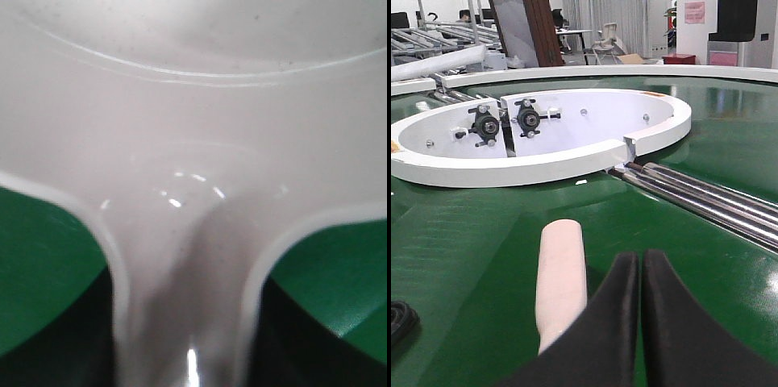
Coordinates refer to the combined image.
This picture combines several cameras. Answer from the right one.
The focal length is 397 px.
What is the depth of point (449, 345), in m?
0.325
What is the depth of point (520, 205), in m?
0.551
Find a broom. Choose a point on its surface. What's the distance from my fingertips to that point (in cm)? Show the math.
Where the fingertips would meet: pixel (638, 278), depth ≈ 12.0 cm
Broom: pixel (560, 273), depth ≈ 30.9 cm
Ahead = object depth − fingertip depth = 30.9 − 12.0 = 18.9 cm
Right of the fingertips ≈ -6.0 cm
Down from the fingertips ≈ 4.3 cm
Distance = √(ahead² + right² + down²) = √(18.9² + (-6.0)² + 4.3²) = 20.3 cm
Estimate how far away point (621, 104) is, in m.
1.094
